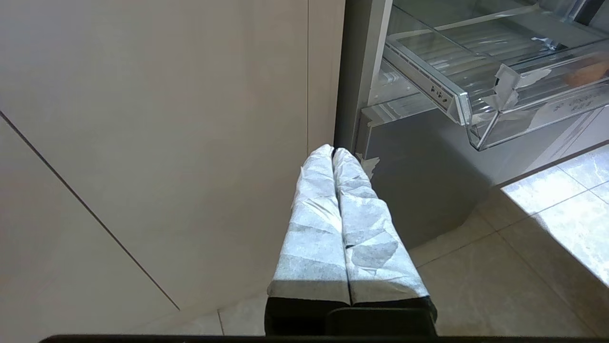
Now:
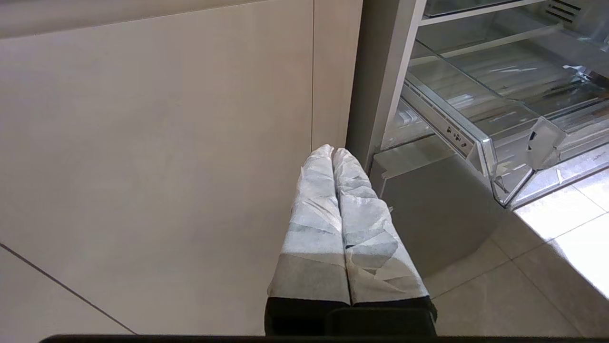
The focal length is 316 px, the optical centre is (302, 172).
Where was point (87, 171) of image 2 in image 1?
[123, 105]
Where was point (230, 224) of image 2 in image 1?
[237, 170]
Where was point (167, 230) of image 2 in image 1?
[183, 171]
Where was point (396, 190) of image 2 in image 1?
[382, 140]
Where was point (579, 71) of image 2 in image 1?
[546, 43]
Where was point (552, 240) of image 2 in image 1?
[535, 214]
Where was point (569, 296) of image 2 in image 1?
[549, 263]
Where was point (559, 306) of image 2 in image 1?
[540, 272]
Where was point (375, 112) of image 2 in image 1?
[361, 68]
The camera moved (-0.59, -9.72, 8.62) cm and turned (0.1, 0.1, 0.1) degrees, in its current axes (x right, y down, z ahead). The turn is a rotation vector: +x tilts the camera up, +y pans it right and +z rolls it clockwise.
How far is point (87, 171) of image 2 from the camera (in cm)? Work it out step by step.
In image 1: (123, 105)
Lens distortion: small
With the camera's turn undone = (123, 105) rotated by (-0.1, -0.1, -0.1) degrees = (122, 106)
Shift in y = 106 - 171 = -65 px
Pixels from centre = 106 - 172 = -66 px
Depth = (focal length * move down - pixels from centre * move ahead) / shift = (316 * (-9.72) - (-66) * 8.62) / (-65) = (-3071.52 - (-568.92)) / (-65) = -2502.6 / (-65) = 38.5 cm
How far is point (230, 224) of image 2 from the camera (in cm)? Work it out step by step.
In image 1: (237, 170)
Lens distortion: small
With the camera's turn undone = (237, 170) rotated by (-0.1, -0.1, -0.1) degrees = (236, 171)
Shift in y = 171 - 224 = -53 px
Pixels from centre = 171 - 172 = -1 px
Depth = (focal length * move down - pixels from centre * move ahead) / shift = (316 * (-9.72) - (-1) * 8.62) / (-53) = (-3071.52 - (-8.62)) / (-53) = -3062.9 / (-53) = 57.8 cm
